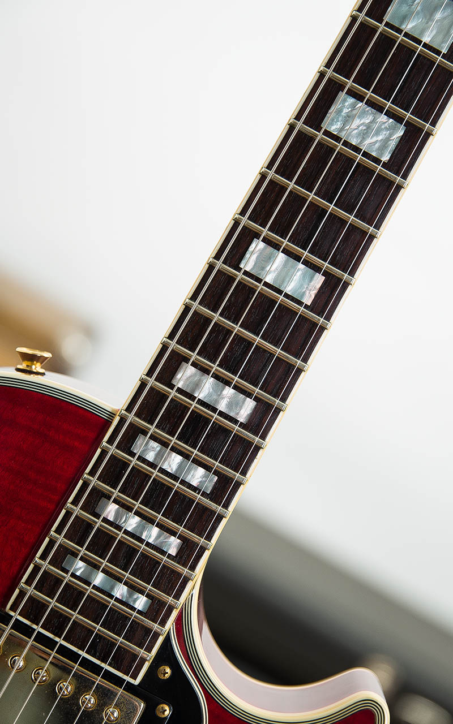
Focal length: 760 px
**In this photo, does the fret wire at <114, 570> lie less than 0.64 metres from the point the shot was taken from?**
yep

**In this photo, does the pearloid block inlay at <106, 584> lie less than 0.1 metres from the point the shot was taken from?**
nope

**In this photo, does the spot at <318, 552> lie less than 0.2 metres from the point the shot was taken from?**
nope

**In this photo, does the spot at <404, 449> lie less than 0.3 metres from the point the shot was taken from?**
nope

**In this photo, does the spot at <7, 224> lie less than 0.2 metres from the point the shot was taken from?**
nope

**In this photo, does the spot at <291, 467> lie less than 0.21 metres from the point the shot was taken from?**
nope

